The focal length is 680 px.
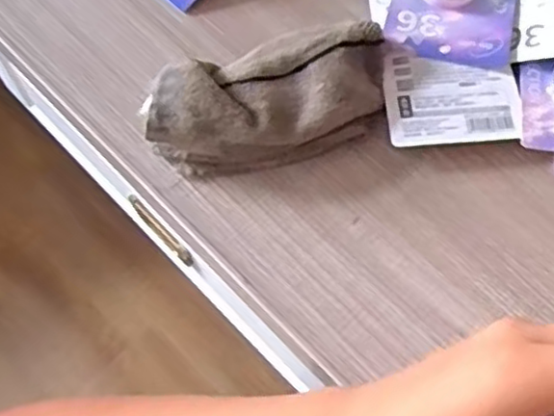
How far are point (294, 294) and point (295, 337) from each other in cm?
2.7

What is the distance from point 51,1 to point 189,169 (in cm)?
24.2

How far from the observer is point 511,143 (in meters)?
0.448

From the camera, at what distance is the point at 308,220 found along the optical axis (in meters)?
0.443

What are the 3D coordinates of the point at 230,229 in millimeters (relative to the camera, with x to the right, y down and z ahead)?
(-28, 14, 443)

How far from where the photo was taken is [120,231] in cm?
141.5

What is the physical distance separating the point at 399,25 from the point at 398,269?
7.65 inches

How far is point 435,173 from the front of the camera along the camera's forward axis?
44.8 cm

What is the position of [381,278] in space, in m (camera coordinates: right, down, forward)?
(0.065, 0.044, 0.420)

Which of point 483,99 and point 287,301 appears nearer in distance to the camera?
point 287,301

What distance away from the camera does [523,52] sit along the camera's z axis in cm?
47.8

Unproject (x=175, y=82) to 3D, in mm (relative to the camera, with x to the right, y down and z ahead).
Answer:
(-63, -81, 452)

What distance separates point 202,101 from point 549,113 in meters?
0.235

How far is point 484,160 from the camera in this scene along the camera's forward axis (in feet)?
1.471

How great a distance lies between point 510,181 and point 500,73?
3.38 inches

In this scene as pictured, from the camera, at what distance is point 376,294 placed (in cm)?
41.6

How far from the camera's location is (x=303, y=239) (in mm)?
435

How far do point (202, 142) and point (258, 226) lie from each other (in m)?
0.064

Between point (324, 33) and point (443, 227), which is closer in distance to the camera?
point (443, 227)

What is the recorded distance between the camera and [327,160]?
46.2 cm
